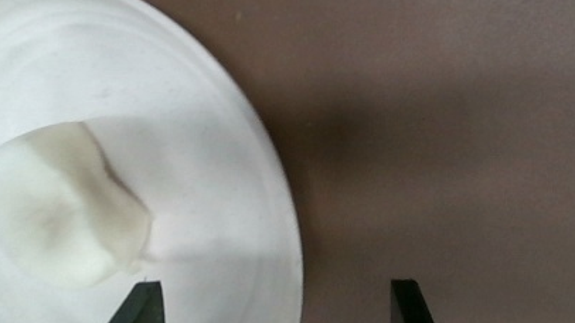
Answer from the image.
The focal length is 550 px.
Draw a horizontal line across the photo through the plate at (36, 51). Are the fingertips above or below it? below
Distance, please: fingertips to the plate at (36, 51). 14.4cm
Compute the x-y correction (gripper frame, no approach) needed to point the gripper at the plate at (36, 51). left: 10.2cm, up: 7.4cm
